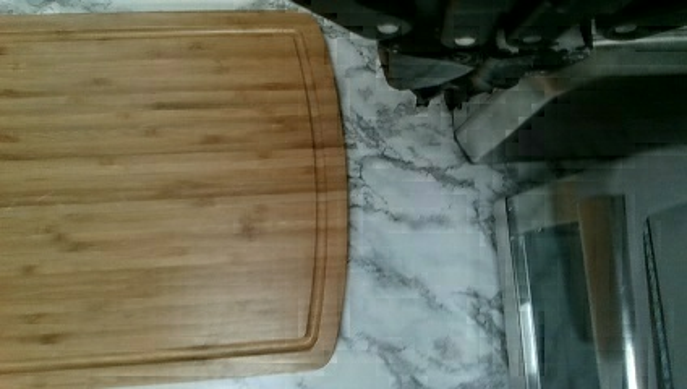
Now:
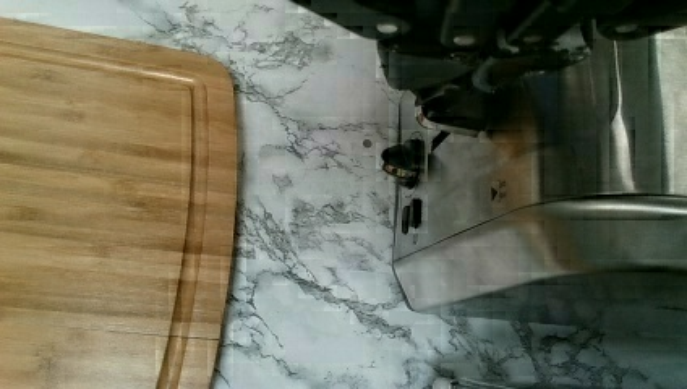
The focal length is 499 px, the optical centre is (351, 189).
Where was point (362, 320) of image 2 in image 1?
[438, 179]
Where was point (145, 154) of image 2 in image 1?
[273, 88]
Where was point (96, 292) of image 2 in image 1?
[266, 181]
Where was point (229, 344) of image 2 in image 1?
[352, 205]
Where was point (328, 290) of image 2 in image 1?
[411, 163]
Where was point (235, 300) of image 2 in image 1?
[350, 177]
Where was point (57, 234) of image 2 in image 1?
[233, 148]
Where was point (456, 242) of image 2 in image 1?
[495, 101]
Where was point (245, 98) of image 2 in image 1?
[328, 36]
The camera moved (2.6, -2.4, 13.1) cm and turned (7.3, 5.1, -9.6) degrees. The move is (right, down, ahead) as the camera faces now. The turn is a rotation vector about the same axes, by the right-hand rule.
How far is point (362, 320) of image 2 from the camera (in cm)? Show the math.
Match in image 1: (438, 179)
Lens distortion: small
Corrected for the turn = (438, 179) rotated by (-7.3, -5.1, 9.6) degrees = (389, 253)
Shift in y = 253 - 320 = -67 px
Pixels from centre = 253 - 189 = 64 px
Depth = (focal length * move down - pixels from centre * move ahead) / shift = (499 * (-2.4) - 64 * 13.1) / (-67) = (-1197.6 - 838.4) / (-67) = -2036 / (-67) = 30.4 cm
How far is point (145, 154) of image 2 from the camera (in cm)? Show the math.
Match in image 1: (273, 88)
Lens distortion: small
Corrected for the turn = (273, 88) rotated by (-7.3, -5.1, 9.6) degrees = (242, 136)
Shift in x = 242 - 145 = 97 px
Pixels from centre = 242 - 351 = -109 px
Depth = (focal length * move right - pixels from centre * move ahead) / shift = (499 * 2.6 - (-109) * 13.1) / 97 = (1297.4 - (-1427.9)) / 97 = 2725.3 / 97 = 28.1 cm
